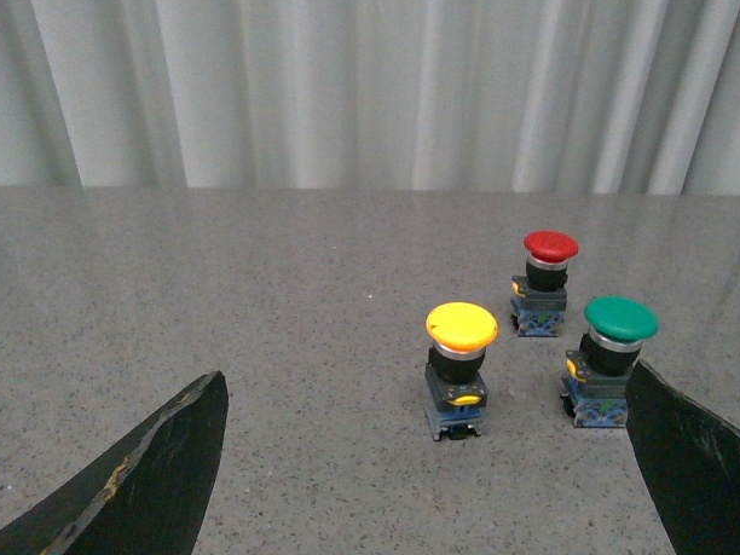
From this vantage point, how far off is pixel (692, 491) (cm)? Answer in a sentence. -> In camera coordinates, pixel (692, 491) has a depth of 8.0 centimeters.
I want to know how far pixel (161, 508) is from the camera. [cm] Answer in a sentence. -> The depth of pixel (161, 508) is 7.4 centimeters.
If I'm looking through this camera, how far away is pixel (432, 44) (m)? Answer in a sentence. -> Along the camera's viewing axis, pixel (432, 44) is 0.589 meters out.
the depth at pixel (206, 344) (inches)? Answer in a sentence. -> From where the picture was taken, pixel (206, 344) is about 14.5 inches away.
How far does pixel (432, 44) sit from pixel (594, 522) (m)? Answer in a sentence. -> Between pixel (594, 522) and pixel (432, 44), the distance is 0.540 meters.
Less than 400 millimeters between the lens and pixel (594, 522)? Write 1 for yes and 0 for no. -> 1
